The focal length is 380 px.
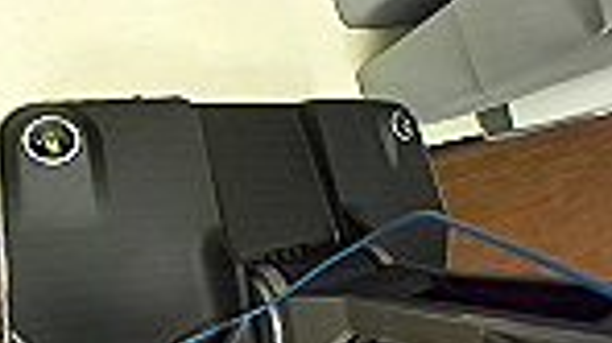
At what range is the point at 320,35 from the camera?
0.955 metres

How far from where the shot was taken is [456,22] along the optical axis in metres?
0.702

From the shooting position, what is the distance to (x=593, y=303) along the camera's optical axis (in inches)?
9.24

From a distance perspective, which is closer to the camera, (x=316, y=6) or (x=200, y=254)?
(x=200, y=254)

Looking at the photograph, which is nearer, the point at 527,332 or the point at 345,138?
the point at 527,332

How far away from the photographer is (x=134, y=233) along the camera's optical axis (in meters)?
0.434

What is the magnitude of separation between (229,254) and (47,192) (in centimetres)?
21.1

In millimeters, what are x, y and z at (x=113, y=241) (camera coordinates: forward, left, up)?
(423, 219, -80)

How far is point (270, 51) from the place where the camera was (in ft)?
2.943

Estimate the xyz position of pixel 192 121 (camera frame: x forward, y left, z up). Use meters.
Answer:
(0.503, 0.153, 0.067)

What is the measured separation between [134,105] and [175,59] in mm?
348

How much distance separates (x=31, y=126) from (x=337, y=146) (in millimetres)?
404

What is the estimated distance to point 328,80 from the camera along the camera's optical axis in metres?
0.951

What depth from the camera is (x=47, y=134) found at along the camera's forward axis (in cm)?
40.9

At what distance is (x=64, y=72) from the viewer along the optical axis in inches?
26.80

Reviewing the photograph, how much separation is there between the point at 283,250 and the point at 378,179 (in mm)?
209

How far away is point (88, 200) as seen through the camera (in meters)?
0.422

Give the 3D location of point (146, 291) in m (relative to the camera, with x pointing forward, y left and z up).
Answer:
(0.422, 0.181, -0.137)

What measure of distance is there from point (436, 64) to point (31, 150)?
686 mm

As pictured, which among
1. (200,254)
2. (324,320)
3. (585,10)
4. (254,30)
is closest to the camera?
(324,320)

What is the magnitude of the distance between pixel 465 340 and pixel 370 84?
31.66 inches

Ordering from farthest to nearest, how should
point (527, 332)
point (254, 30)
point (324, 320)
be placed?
point (254, 30) → point (324, 320) → point (527, 332)

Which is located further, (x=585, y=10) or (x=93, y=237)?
(x=585, y=10)
